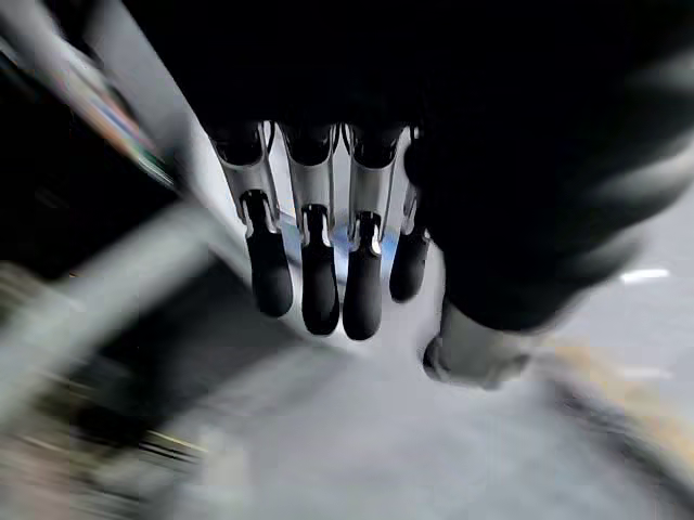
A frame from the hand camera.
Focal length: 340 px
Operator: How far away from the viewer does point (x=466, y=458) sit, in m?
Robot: Roughly 0.563 metres from the viewpoint.
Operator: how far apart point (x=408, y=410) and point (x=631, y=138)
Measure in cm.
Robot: They're about 64.6 centimetres apart.
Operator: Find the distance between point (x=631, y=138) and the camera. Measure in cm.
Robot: Close to 7.1 centimetres.
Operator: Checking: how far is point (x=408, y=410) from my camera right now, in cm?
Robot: 65.0 centimetres.
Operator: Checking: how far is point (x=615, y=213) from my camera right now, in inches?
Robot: It's 3.4 inches away.
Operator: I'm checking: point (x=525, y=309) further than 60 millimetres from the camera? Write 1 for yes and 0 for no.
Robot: 1
